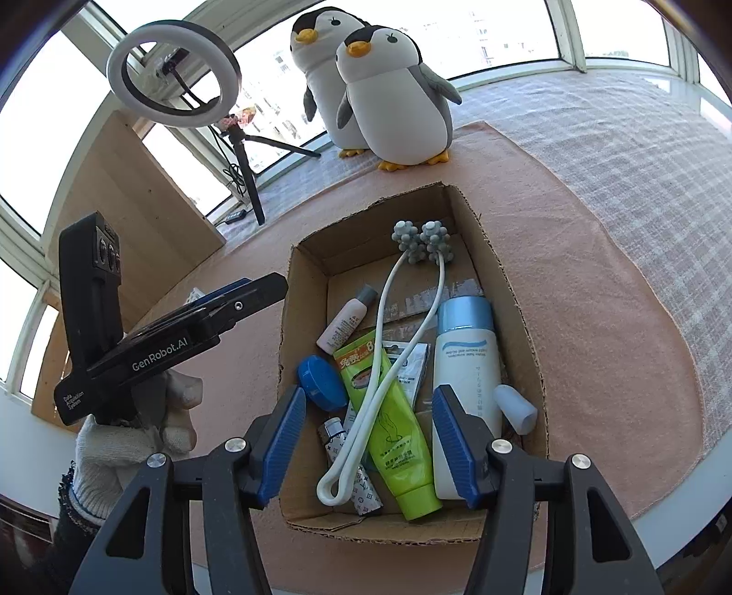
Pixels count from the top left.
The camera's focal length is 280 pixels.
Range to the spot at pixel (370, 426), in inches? about 7.6 in
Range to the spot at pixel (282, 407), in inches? about 3.8 in
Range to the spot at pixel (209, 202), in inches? about 23.9 in
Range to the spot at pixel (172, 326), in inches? about 4.4 in
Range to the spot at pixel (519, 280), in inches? about 8.7 in
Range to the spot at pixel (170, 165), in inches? about 18.0 in
